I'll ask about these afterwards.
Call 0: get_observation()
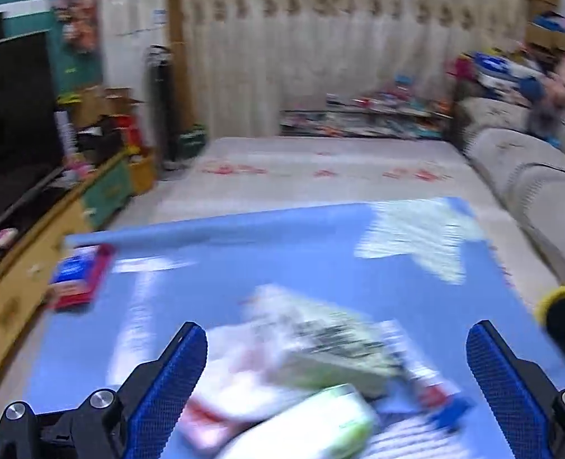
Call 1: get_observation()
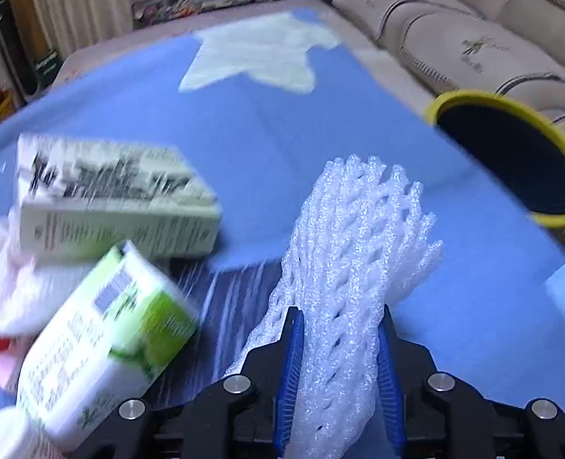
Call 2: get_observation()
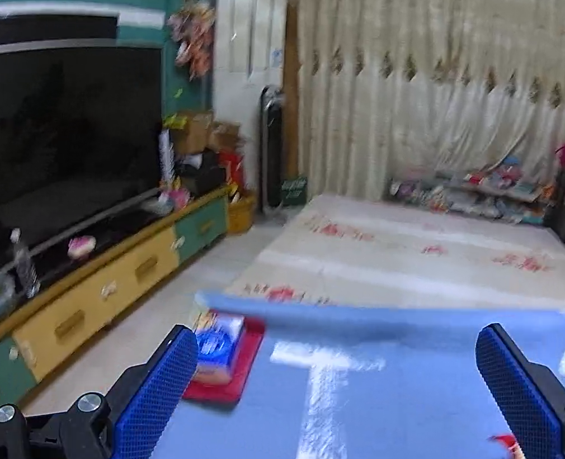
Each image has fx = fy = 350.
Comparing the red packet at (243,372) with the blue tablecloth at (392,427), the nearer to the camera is the blue tablecloth.
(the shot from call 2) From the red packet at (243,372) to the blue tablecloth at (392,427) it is fifteen centimetres.
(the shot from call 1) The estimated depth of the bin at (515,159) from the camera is forty-two centimetres.
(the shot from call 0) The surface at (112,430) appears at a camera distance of six centimetres.
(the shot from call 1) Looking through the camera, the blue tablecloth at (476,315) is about eighteen centimetres away.
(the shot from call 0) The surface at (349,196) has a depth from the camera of one hundred sixty-seven centimetres.
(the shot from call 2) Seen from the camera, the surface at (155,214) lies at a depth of one hundred sixty-five centimetres.
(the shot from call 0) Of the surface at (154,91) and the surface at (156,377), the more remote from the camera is the surface at (154,91).
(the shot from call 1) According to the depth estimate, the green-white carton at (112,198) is fifteen centimetres from the camera.
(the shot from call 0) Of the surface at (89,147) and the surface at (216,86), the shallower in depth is the surface at (89,147).
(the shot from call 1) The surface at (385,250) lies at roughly twelve centimetres from the camera.
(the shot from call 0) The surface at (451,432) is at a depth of twenty-four centimetres.
